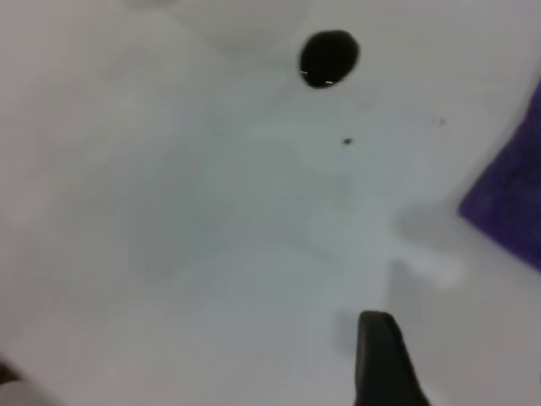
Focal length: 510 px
**Question:** need width of the stain
Roughly is fine.
**Answer:** 4 centimeters

**Question:** Need depth of the stain from the camera. Roughly is fine.
**Answer:** 32 centimeters

**Question:** What depth would a depth sensor at the camera report for the rag? Roughly is fine.
**Answer:** 29 centimeters

